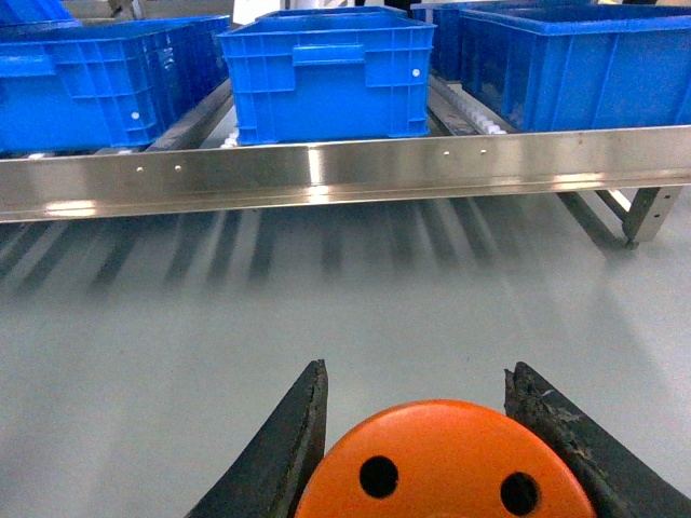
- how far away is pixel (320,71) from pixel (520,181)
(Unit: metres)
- 0.37 meters
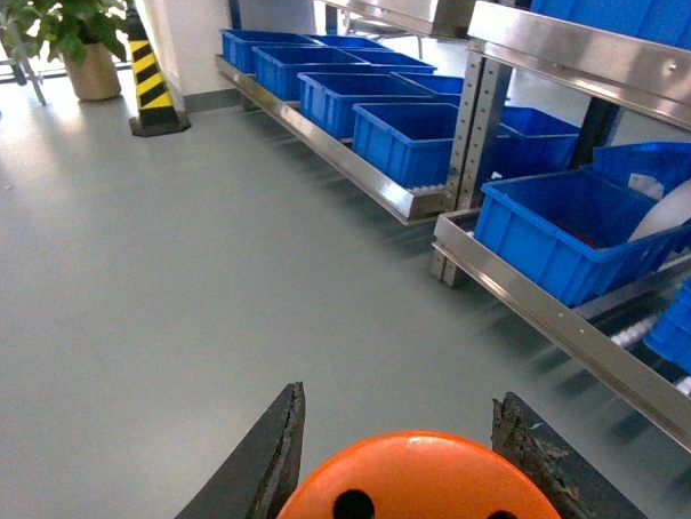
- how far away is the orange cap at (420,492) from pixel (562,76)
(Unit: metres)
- 1.01 meters
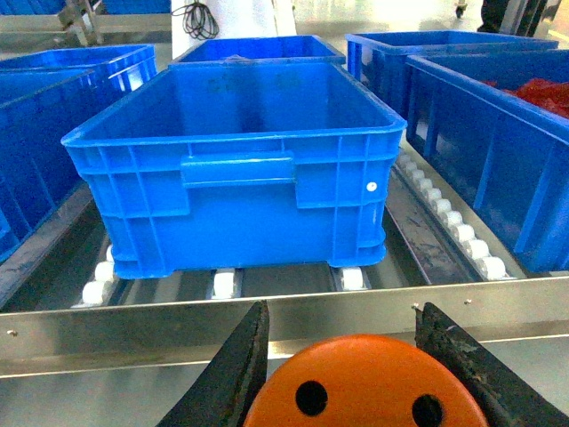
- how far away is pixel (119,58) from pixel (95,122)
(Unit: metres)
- 0.59 meters
